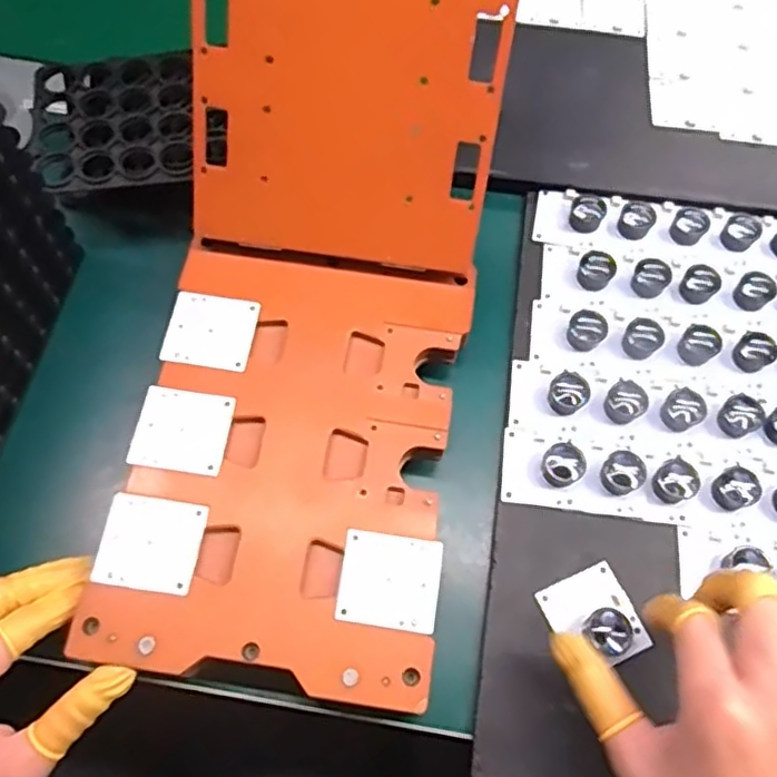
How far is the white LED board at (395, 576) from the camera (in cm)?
34.8
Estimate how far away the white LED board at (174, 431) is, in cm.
37.5
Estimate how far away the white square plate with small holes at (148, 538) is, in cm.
35.1
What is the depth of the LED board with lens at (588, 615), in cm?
36.6
